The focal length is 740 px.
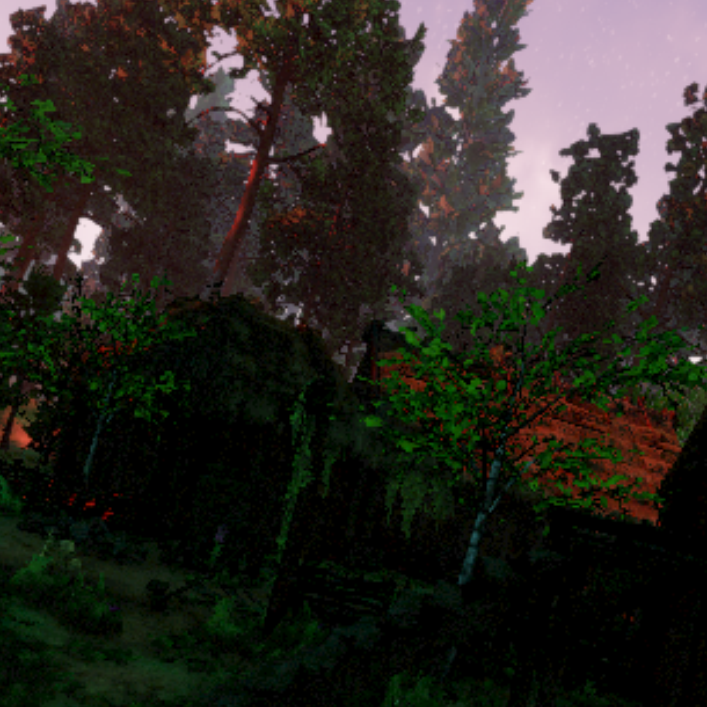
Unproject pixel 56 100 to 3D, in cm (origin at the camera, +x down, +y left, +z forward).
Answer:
(-1781, 2163, 5888)

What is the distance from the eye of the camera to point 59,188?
213 feet

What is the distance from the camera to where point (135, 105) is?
65011 millimetres

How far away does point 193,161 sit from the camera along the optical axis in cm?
6743

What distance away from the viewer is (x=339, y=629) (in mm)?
6419

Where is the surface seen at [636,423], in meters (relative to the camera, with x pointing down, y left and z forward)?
(2.78, -10.78, 27.87)

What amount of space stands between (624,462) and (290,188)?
5760 centimetres

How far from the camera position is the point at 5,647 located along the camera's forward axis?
6278 mm

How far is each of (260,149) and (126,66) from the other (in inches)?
511

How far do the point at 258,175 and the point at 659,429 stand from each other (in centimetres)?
4084

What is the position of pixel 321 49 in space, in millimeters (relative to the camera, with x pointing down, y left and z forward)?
(-21089, 2218, 57776)

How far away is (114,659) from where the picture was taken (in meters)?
6.74

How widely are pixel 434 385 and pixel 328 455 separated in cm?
1286

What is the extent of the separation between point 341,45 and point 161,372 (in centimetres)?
4091

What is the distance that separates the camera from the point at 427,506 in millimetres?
22343

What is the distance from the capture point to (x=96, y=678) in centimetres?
614

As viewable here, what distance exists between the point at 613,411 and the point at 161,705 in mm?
25086

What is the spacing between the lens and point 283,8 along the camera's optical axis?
55.5 meters
